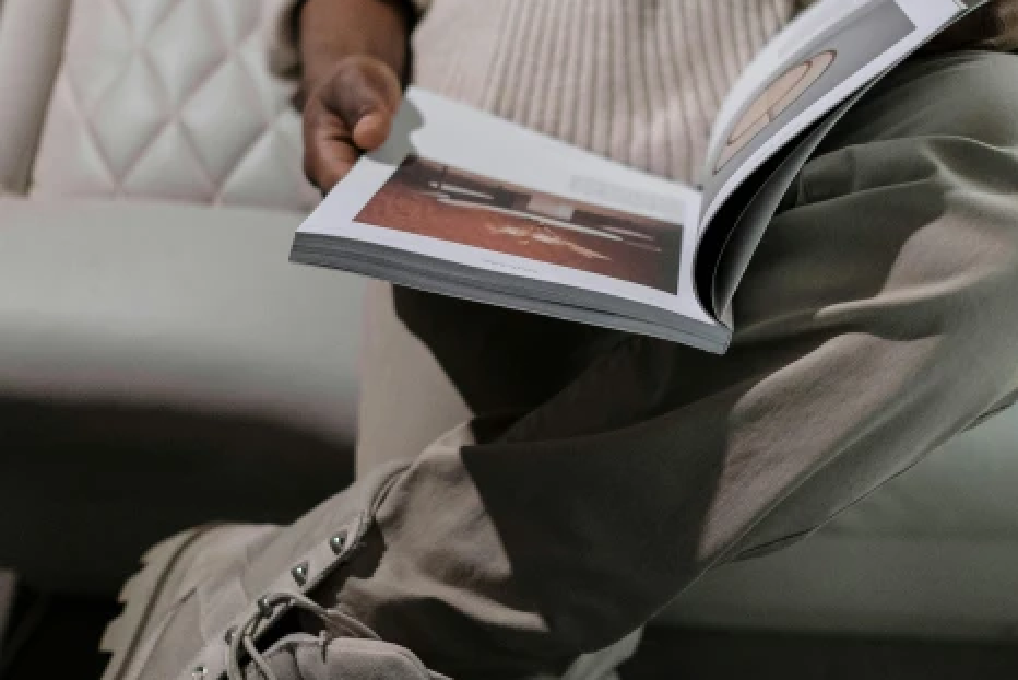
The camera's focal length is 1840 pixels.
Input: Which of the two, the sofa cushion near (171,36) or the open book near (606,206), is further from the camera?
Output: sofa cushion
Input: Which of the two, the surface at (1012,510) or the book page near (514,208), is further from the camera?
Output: surface at (1012,510)
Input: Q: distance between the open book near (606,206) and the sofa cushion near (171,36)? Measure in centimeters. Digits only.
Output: 39.3
